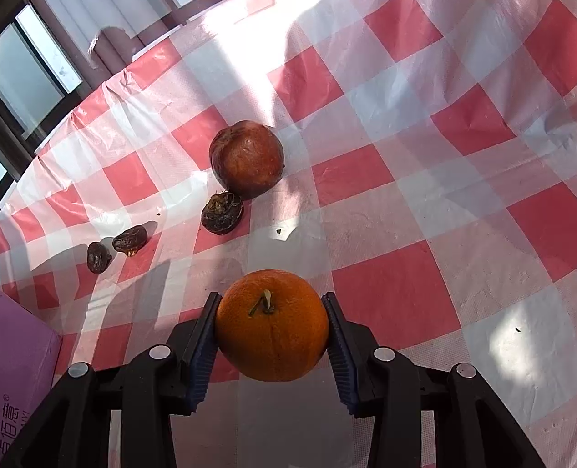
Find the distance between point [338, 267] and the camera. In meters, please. The z-distance from the camera to point [338, 267] is 0.16 m.
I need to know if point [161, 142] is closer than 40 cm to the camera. Yes.
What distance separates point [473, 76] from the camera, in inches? The depth of point [473, 76] is 6 in.
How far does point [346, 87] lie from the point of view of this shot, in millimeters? From the lens, point [346, 87] is about 224 mm away.
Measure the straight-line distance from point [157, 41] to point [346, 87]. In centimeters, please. The 3D distance between point [157, 41] and point [346, 87] comes to 45 cm.
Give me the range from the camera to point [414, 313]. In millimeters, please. The z-distance from the camera to point [414, 313] is 119 mm.
